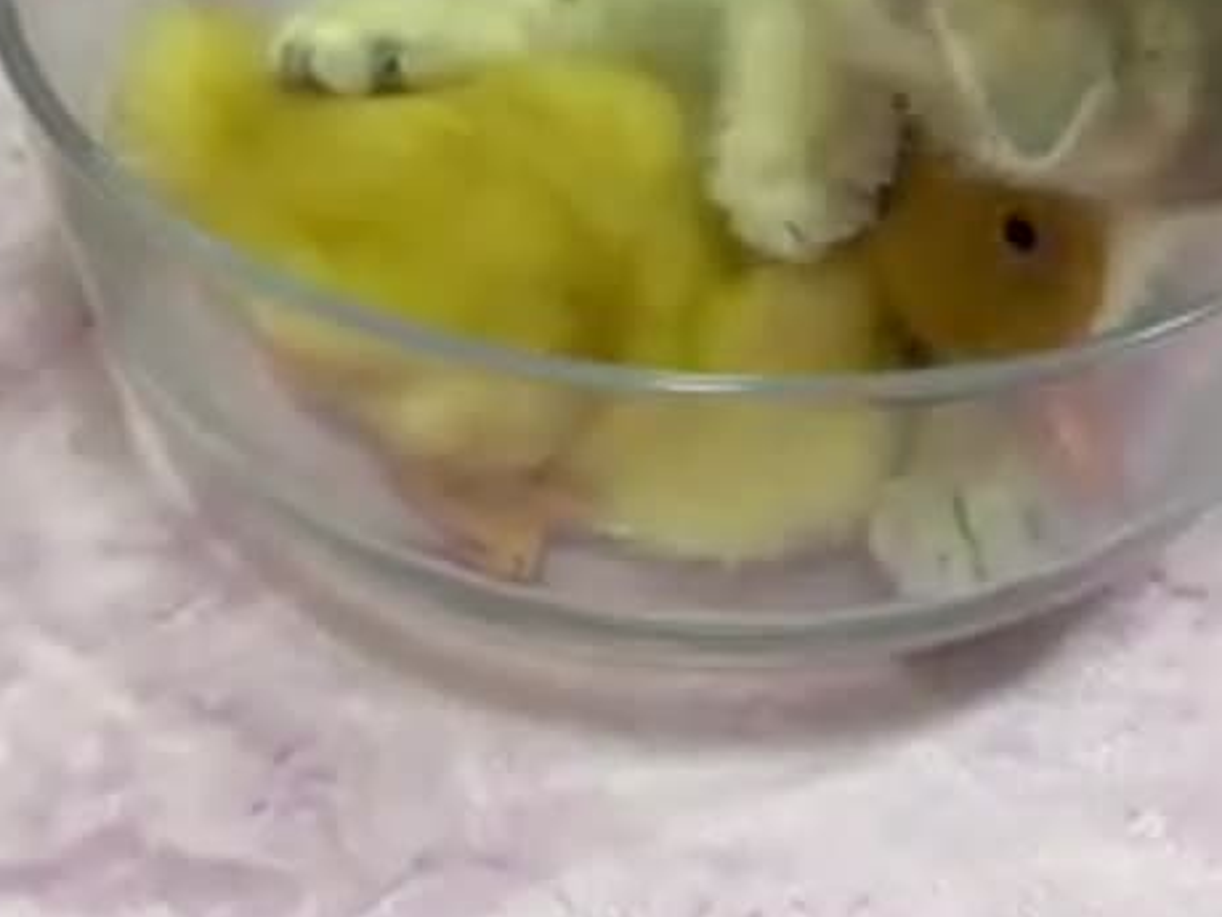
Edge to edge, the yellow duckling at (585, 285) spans 7.3 centimeters.
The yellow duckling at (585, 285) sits 87.4 centimeters from the camera.
